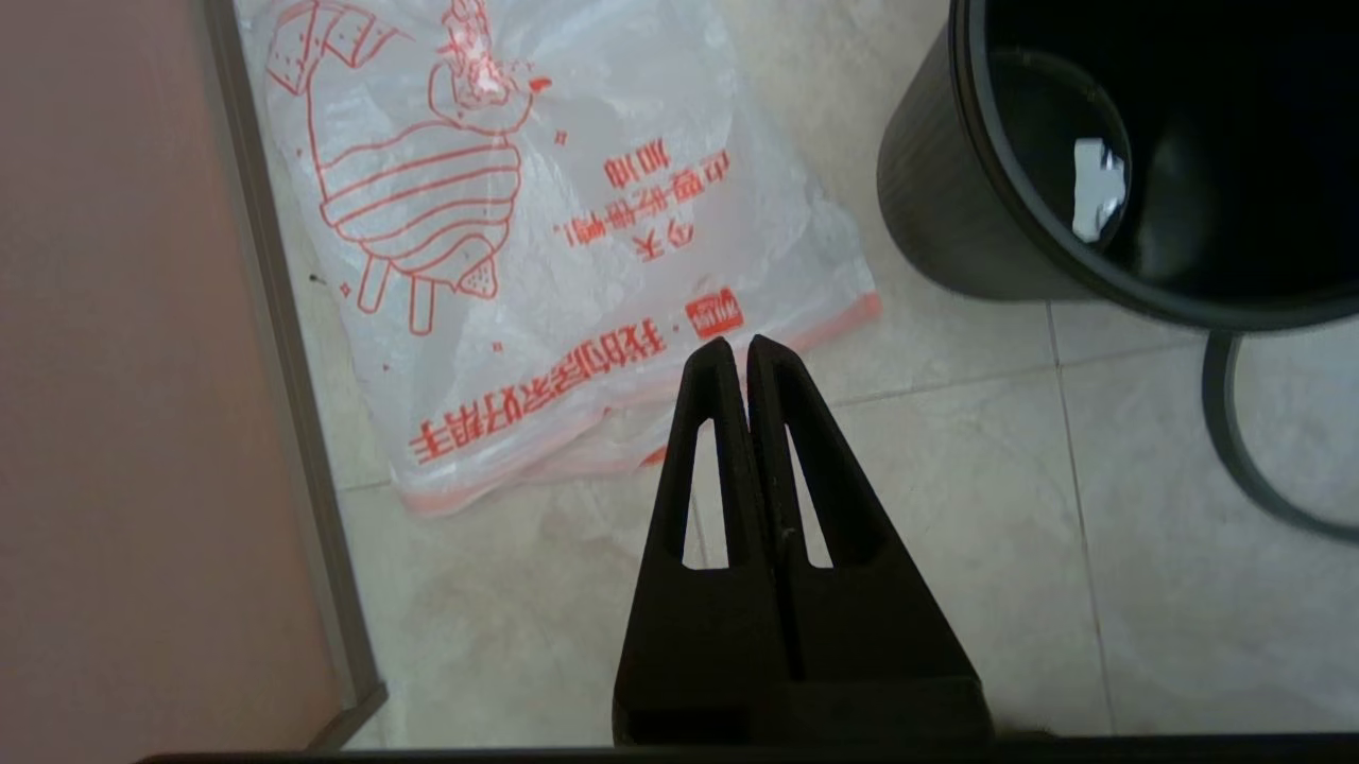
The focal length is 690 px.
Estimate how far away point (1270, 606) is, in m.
0.548
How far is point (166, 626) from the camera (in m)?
0.433
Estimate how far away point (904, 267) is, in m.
0.543
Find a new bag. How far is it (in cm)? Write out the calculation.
Position in the image: (531, 245)
Opposite edges: (320, 280), (762, 112)
Apparent size = √((762 - 320)² + (280 - 112)²) = 473 px
Physical size ≈ 33.5 cm
Distance from the camera = focal length × physical size / apparent size = 690 × 33.5 / 473 = 48.9 cm
